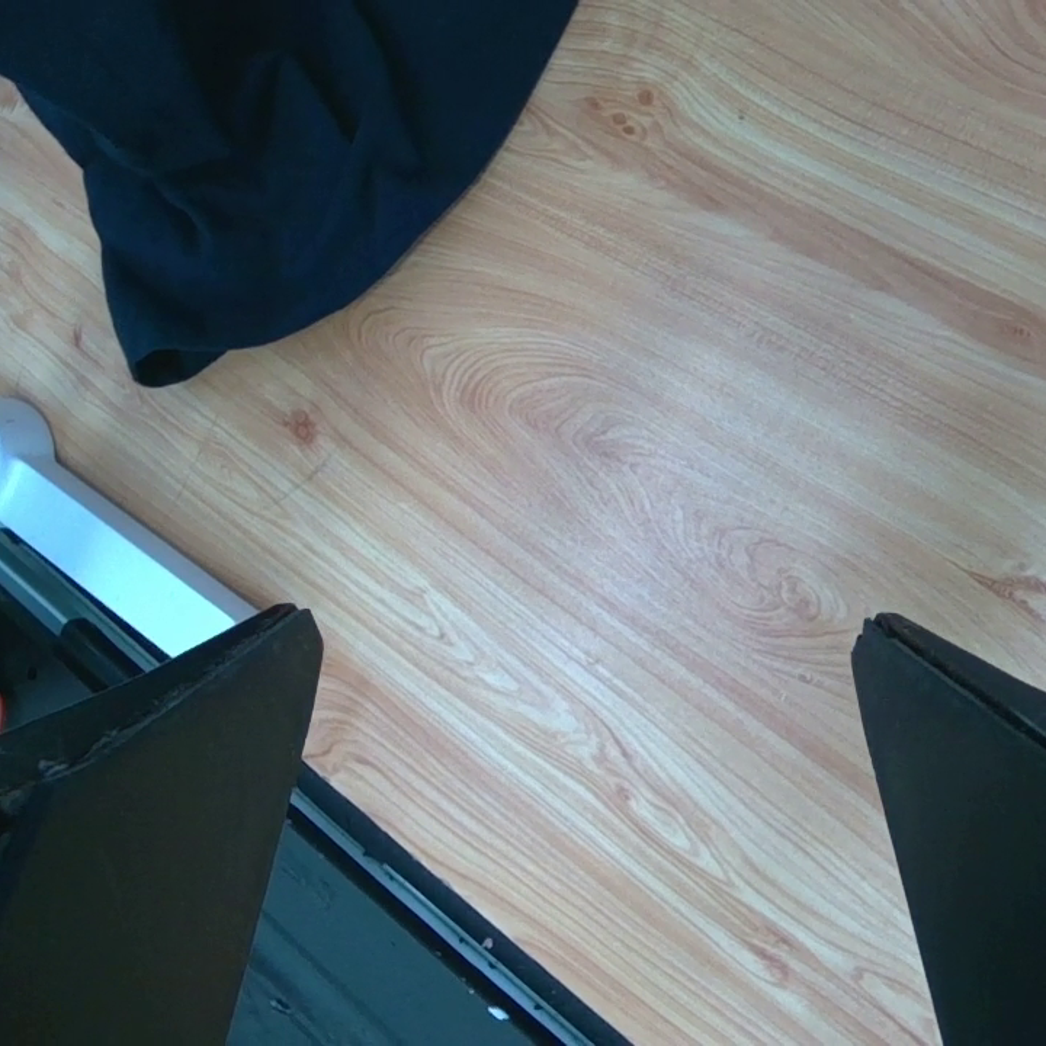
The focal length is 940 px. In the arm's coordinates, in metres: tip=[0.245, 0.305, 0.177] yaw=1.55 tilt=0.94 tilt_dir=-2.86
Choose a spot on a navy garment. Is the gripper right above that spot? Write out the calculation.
Navy garment: pixel (282, 128)
Going straight down, the gripper lands at: (778, 571)
Offset right in the image ≈ -0.180 m
Offset up in the image ≈ 0.164 m
Image right, in the arm's axes = (cos(yaw), sin(yaw)) = (cos(1.55), sin(1.55)) = (0.021, 1.000)
Image up, in the arm's axes = (-sin(yaw), cos(yaw)) = (-1.000, 0.021)
Move = offset right * image right + offset up * image up = -0.180 * (0.021, 1.000) + 0.164 * (-1.000, 0.021) = (-0.168, -0.177) m
Goal = tip + move = (0.245, 0.305) + (-0.168, -0.177) = (0.077, 0.128) m
Length of the move = sqrt((-0.168)^2 + (-0.177)^2) = 0.244 m
Lined up (within 0.02 m)? 0.244 >= 0.02, so no
